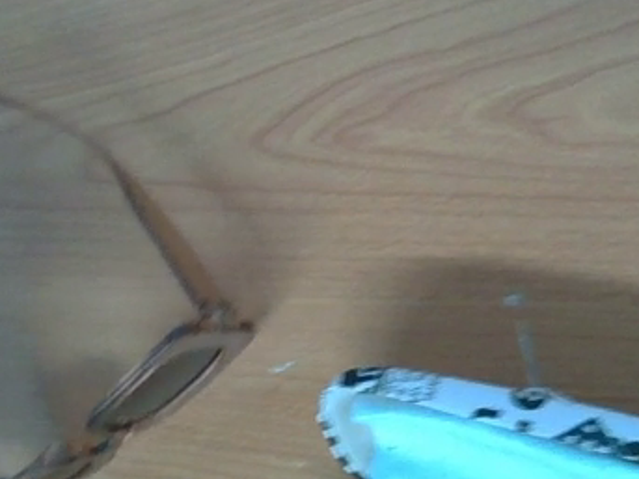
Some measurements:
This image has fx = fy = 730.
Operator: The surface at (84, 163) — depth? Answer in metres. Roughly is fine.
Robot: approx. 0.33 metres
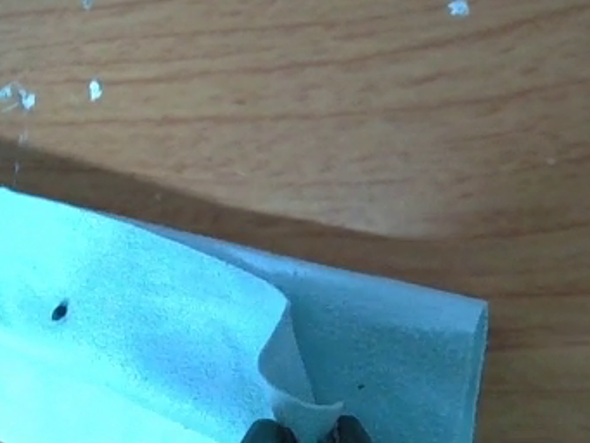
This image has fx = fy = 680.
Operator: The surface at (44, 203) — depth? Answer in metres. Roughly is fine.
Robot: approx. 0.13 metres
